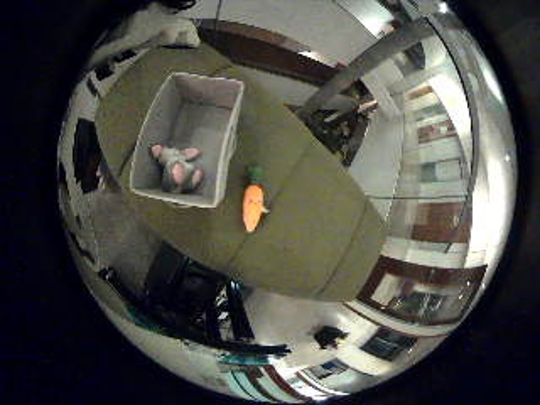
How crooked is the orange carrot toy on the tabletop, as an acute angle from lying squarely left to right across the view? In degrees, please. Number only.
90
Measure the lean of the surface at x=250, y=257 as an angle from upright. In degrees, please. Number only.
90
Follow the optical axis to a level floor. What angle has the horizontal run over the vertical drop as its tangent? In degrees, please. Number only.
19
